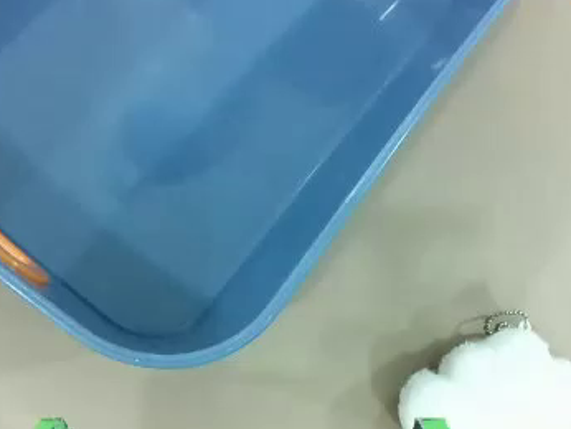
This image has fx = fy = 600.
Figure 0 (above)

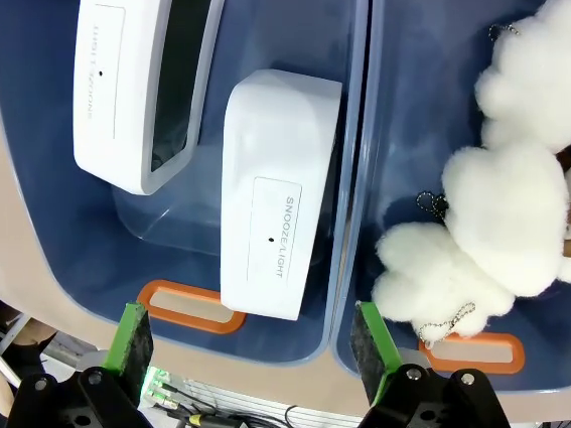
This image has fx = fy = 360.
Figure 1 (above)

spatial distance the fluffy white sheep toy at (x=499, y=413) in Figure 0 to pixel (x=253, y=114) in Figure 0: 17.2 cm
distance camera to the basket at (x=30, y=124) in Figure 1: 18.7 cm
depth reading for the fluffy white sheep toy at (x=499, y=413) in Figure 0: 23.6 cm
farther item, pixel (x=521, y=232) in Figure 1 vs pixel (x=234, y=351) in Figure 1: pixel (x=234, y=351) in Figure 1
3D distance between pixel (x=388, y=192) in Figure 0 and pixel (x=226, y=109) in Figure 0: 8.7 cm
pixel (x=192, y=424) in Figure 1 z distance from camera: 81.2 cm
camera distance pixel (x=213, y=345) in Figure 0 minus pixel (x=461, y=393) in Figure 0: -8.3 cm
